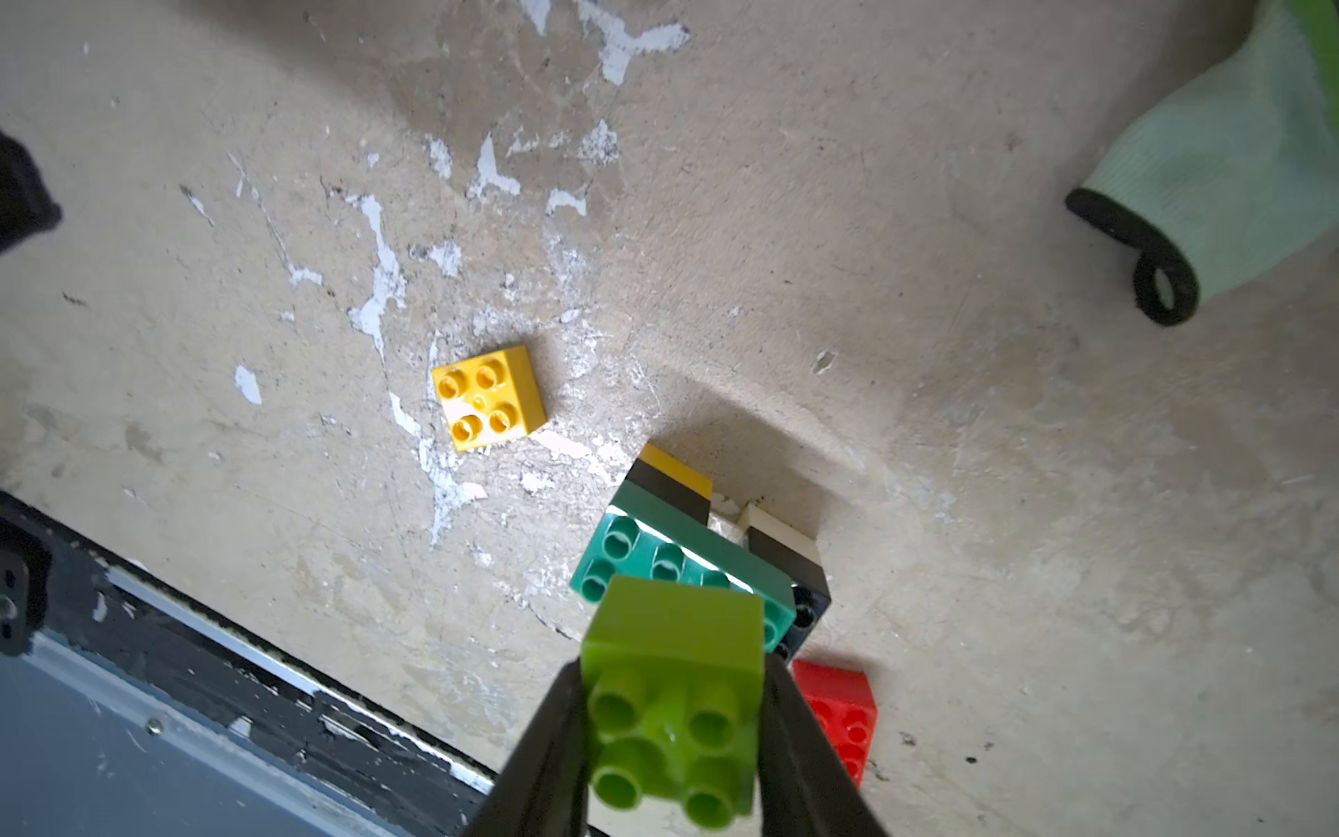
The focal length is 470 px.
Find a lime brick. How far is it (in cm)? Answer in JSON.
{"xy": [671, 646], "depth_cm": 8.1}
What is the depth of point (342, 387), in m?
0.211
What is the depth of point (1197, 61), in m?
0.143
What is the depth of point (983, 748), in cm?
20.4
